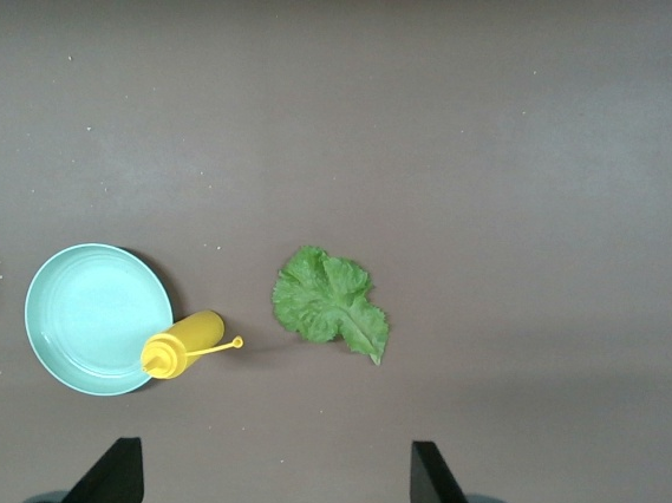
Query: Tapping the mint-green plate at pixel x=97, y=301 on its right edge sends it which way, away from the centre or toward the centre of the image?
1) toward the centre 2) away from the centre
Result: 2
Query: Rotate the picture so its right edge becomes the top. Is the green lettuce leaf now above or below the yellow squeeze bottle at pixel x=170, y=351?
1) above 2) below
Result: 1
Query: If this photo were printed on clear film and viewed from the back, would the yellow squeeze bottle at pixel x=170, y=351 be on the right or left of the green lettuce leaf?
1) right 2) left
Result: 1
